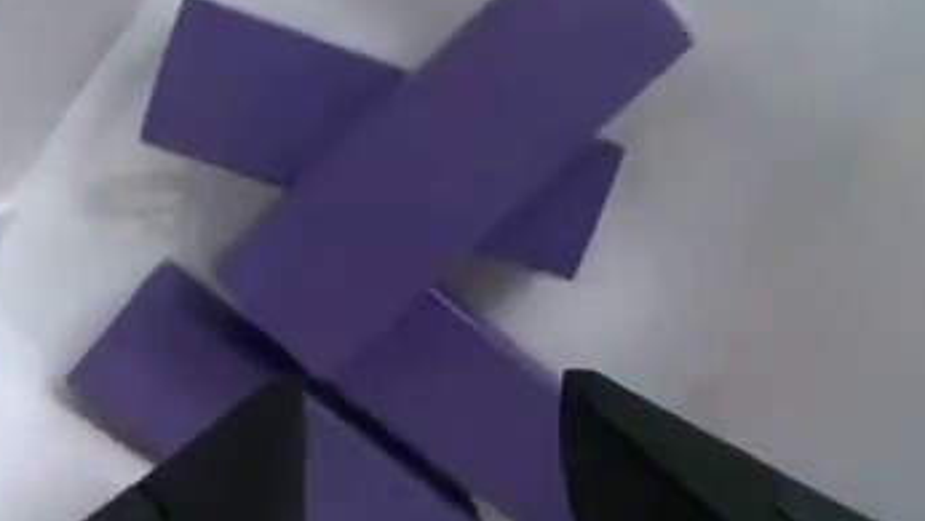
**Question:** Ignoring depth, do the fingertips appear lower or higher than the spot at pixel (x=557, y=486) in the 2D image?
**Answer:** Higher.

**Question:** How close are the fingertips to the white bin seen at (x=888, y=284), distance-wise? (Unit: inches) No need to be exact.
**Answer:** 4 in.

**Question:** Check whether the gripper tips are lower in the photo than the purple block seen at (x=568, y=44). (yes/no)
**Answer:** Yes.

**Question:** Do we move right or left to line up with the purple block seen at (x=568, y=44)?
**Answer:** Right.

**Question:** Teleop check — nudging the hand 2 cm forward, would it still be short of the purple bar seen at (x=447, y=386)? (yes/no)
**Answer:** Yes.

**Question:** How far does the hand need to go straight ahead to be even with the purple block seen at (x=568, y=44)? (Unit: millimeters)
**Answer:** 35 mm.

